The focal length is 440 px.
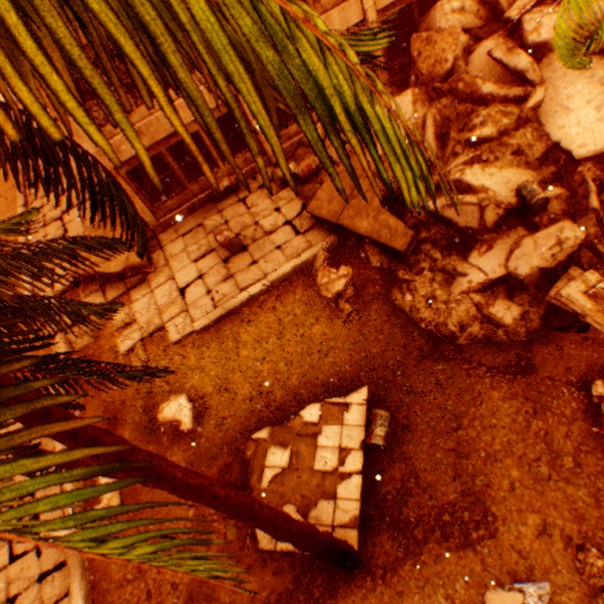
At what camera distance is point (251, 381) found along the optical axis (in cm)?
1177

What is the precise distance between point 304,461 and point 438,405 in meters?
3.40

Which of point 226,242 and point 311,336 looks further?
point 226,242

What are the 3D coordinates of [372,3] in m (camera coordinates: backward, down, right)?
(-14.86, -9.70, 2.36)

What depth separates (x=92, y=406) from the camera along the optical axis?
1425 cm

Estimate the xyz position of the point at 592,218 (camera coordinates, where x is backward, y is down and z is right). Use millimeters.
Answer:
(-11095, -2185, 7650)

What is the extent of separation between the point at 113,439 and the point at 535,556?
296 inches

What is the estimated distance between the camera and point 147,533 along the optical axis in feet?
7.78

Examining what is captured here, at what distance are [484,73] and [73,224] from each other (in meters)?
16.7

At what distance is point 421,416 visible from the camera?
10121mm

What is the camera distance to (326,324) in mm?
11999

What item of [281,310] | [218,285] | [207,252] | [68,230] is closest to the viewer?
[281,310]

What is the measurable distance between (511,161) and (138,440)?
13380mm

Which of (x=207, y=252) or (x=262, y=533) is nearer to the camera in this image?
(x=262, y=533)

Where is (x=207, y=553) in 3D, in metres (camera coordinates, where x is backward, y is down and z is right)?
(-2.58, 1.50, -0.55)

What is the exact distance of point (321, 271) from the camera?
12.6 meters

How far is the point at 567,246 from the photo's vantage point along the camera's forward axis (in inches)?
391

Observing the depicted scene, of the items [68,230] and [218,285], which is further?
[68,230]

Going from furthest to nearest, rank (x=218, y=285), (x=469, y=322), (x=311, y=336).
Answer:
(x=218, y=285) → (x=311, y=336) → (x=469, y=322)

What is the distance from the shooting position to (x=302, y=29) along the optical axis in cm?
194

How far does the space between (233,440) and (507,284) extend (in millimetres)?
8092

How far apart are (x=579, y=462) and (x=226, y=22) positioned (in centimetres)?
933

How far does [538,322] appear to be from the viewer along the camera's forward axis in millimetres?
10181
